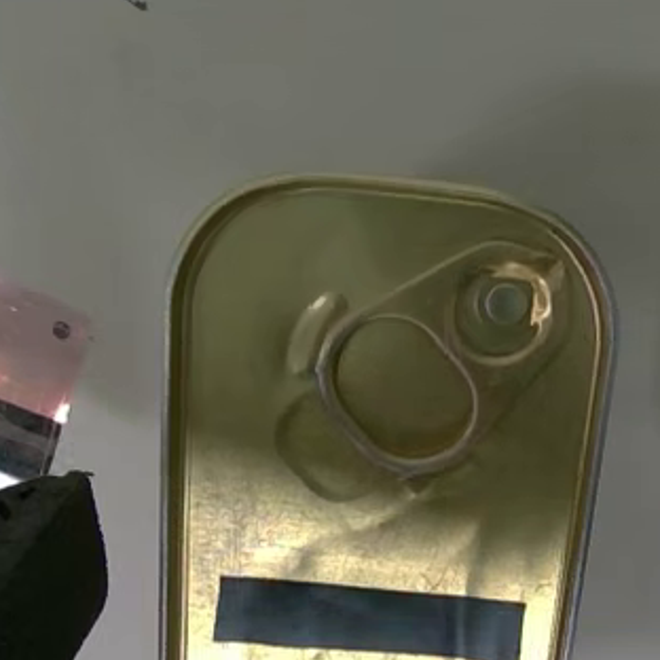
I'm curious how long the dark strip is.
[1] 2 centimeters
[2] 4 centimeters
[3] 8 centimeters
Answer:
[2] 4 centimeters
